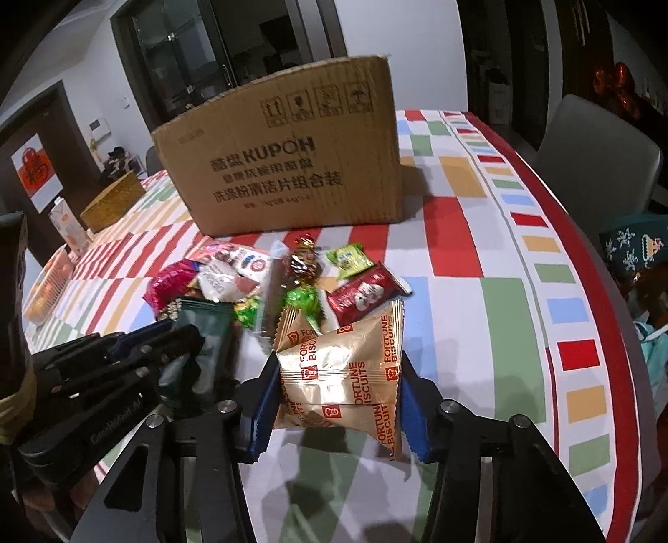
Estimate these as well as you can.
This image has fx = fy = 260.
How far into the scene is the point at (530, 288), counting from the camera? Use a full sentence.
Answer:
Measured from the camera, the point at (530, 288) is 6.3 inches away.
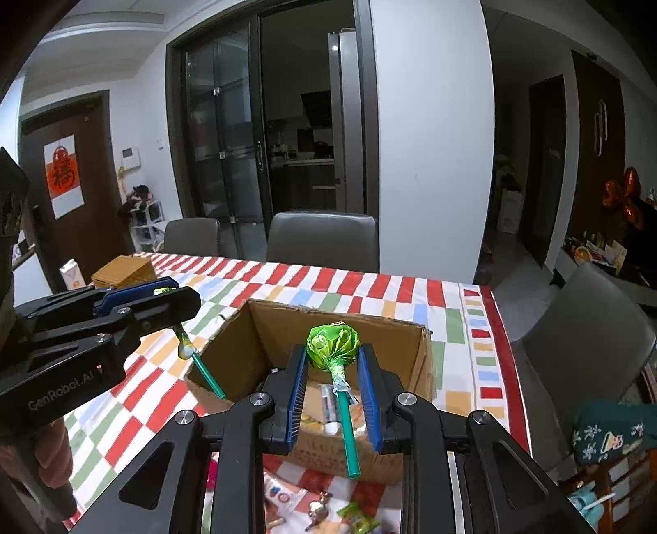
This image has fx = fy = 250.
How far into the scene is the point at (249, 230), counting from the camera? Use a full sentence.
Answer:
Measured from the camera, the point at (249, 230) is 72.6 inches away.
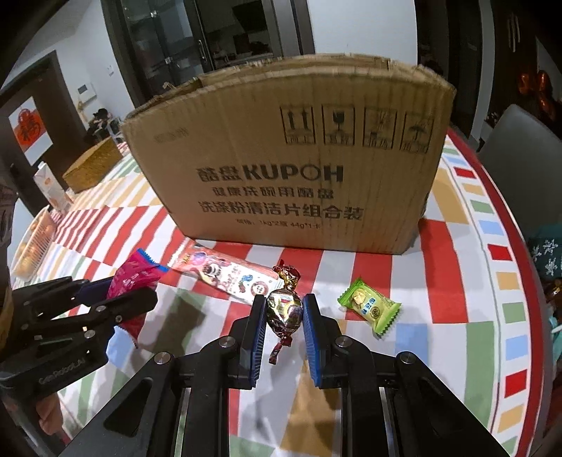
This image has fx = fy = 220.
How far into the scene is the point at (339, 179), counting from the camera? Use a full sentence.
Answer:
Measured from the camera, the point at (339, 179) is 5.0 inches away.
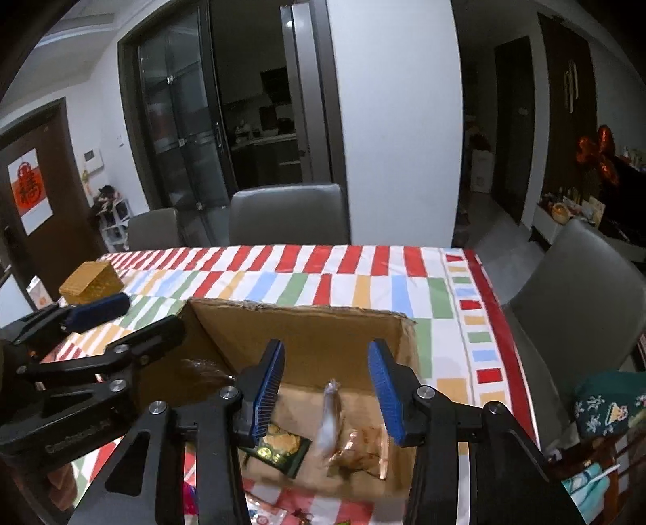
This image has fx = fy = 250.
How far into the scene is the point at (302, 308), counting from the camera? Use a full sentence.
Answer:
Measured from the camera, the point at (302, 308) is 8.7 inches away.
